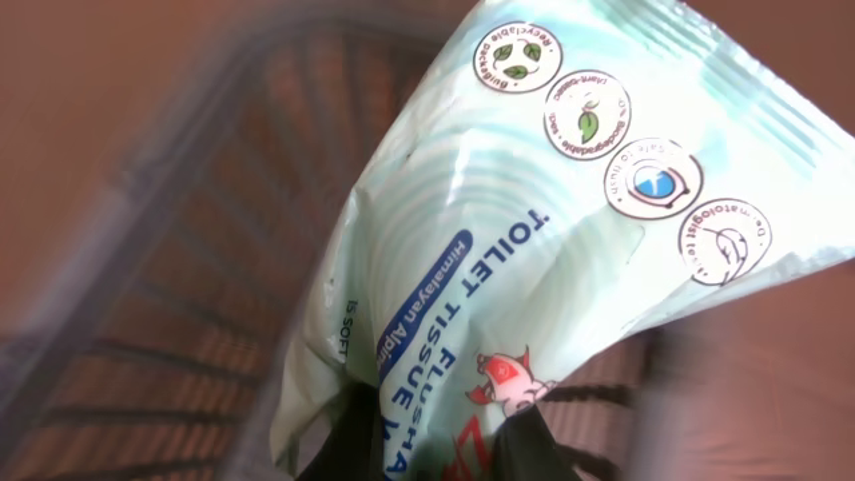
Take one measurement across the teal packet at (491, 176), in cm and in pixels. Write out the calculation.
Actual span: about 6.6 cm
Opposite edges: (429, 73), (596, 352)
Apparent span = sqrt((596 - 429)^2 + (352 - 73)^2) = 325 px
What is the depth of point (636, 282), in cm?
7.5
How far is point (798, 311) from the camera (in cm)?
42.5
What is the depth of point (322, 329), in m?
0.088
